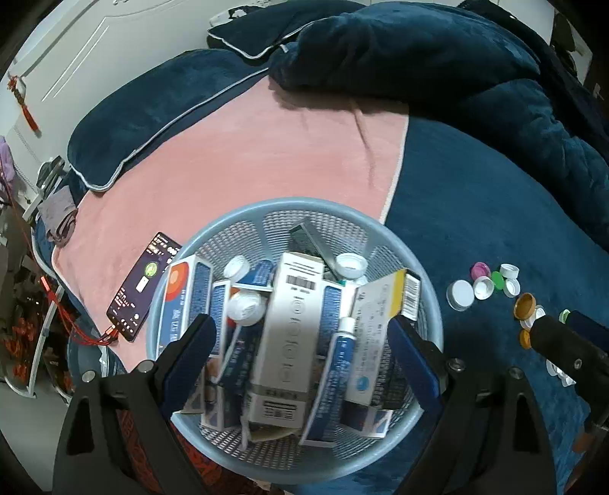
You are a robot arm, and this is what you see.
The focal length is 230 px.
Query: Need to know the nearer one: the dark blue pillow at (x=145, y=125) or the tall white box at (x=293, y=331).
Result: the tall white box
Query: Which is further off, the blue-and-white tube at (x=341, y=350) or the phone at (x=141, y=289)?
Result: the phone
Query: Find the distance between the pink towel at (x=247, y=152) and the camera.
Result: approx. 39.4 cm
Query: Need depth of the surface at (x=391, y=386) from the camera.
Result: approx. 12.0 cm
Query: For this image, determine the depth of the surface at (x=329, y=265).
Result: approx. 23.5 cm
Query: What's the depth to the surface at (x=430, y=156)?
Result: approx. 37.6 cm
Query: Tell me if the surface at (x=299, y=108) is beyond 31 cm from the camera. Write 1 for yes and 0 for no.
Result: 1
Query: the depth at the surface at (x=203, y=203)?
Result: approx. 33.6 cm
